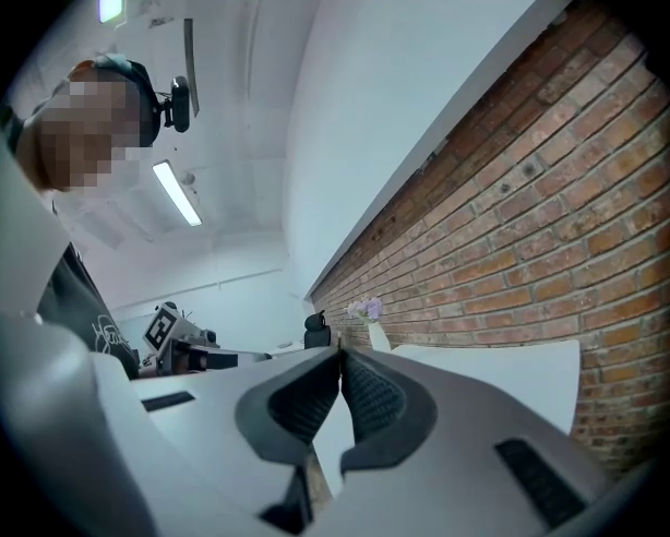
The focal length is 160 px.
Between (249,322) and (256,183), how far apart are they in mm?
2331

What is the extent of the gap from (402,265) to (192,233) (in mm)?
3810

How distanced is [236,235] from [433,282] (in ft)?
11.89

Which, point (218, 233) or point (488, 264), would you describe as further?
point (218, 233)

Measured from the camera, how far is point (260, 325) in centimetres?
272.9

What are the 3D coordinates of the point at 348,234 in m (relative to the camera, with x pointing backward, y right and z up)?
(-0.897, 0.075, 0.191)

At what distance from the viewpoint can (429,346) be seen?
2.228ft

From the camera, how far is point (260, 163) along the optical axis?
1919 millimetres

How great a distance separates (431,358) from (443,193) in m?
0.65

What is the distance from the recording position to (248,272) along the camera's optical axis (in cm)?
298.5

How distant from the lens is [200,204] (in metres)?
2.15

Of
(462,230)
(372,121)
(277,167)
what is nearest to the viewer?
(462,230)

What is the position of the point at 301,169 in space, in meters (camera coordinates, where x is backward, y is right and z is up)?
(-1.408, -0.321, 0.936)

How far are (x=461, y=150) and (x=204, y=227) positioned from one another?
3765mm

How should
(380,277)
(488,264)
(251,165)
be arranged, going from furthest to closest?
(251,165)
(380,277)
(488,264)

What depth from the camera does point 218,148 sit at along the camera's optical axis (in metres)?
1.49

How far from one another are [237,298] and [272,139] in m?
2.63

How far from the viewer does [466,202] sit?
42.0 cm

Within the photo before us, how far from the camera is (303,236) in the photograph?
184.3 centimetres

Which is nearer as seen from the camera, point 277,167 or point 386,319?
point 386,319

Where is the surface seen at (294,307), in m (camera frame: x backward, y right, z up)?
(-3.015, -0.771, -0.730)

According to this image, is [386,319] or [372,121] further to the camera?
[386,319]

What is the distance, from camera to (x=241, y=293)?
2825mm
